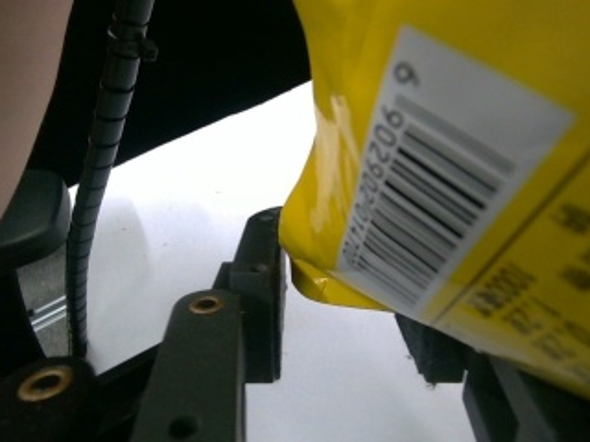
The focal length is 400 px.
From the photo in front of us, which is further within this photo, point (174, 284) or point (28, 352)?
point (28, 352)

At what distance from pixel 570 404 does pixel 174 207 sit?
0.304 meters

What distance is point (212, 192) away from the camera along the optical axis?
0.328 m

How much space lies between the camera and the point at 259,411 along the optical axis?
0.654 feet

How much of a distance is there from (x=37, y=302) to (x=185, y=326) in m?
1.394

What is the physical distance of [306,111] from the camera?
1.254ft

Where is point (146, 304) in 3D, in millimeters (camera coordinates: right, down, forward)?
(-96, 54, 261)

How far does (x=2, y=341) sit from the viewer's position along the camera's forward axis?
0.929 feet

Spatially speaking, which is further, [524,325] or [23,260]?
[23,260]

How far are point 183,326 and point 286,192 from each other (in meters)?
0.245

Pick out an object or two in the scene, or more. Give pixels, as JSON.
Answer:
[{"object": "barcode", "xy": [441, 185]}]

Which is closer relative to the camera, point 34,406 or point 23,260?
point 34,406

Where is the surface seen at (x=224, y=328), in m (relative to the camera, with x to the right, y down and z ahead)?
(-0.012, 0.018, 0.067)

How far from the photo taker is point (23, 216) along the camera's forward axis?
238 mm

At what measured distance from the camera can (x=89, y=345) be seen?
0.249 metres

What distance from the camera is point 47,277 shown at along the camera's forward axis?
1291mm

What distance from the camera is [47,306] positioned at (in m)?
1.201

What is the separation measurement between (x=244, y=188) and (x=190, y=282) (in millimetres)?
91
